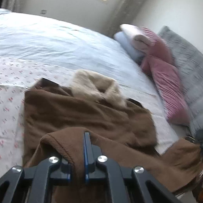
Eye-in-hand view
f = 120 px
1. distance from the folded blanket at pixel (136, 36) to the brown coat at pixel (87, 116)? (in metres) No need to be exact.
roughly 1.04m
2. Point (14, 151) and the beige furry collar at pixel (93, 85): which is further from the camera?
the beige furry collar at pixel (93, 85)
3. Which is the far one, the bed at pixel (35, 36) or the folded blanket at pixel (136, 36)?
the folded blanket
